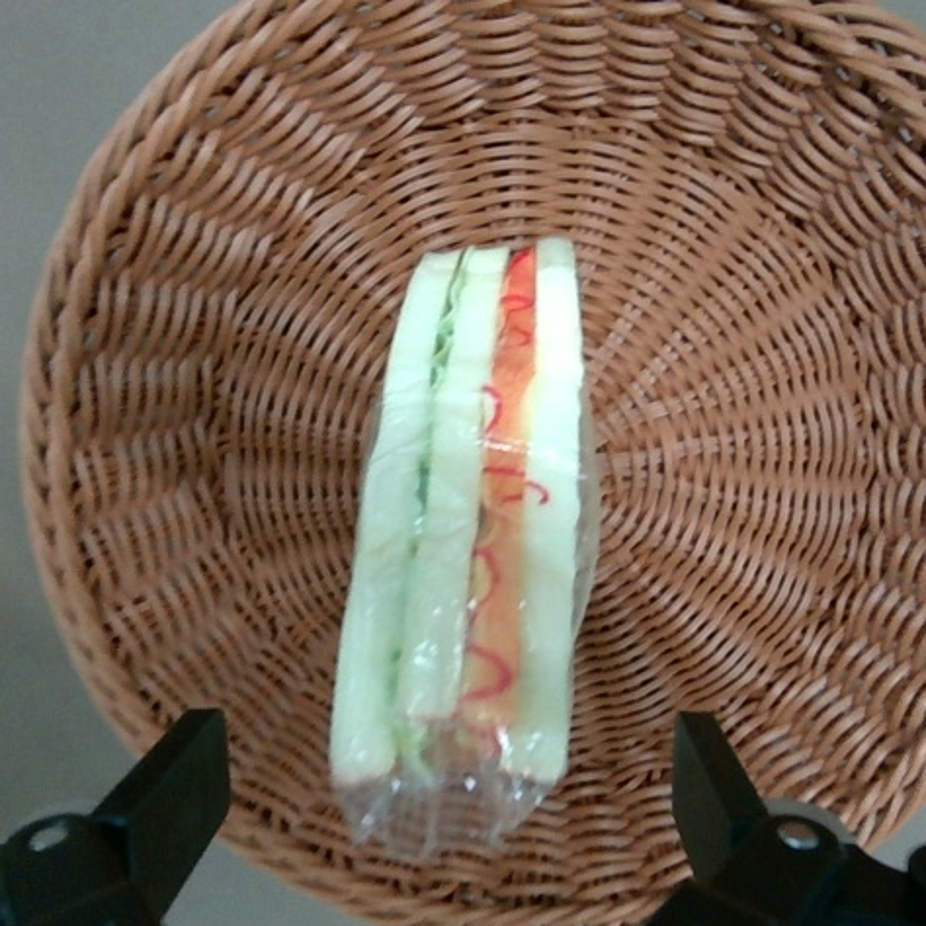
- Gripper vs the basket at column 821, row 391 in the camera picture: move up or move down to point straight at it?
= up
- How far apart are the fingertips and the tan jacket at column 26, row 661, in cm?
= can't see any tan jacket
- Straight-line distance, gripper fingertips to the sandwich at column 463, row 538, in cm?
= 4.0
